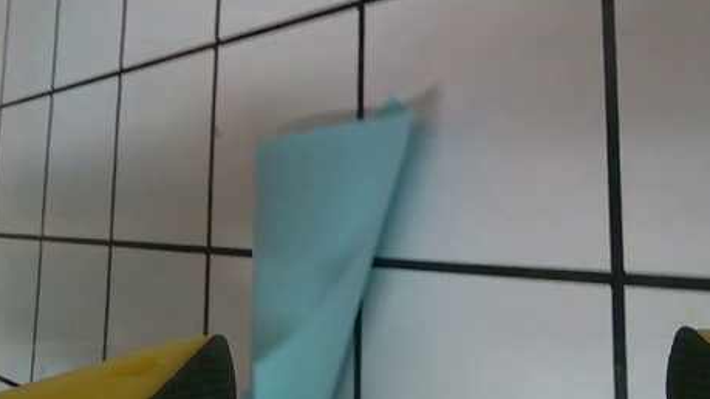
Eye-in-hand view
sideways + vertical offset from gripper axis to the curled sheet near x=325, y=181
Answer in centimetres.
Shift 4.6 centimetres to the left and 4.7 centimetres down.
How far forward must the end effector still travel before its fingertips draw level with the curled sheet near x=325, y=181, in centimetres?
The curled sheet near x=325, y=181 is 13.7 centimetres ahead.
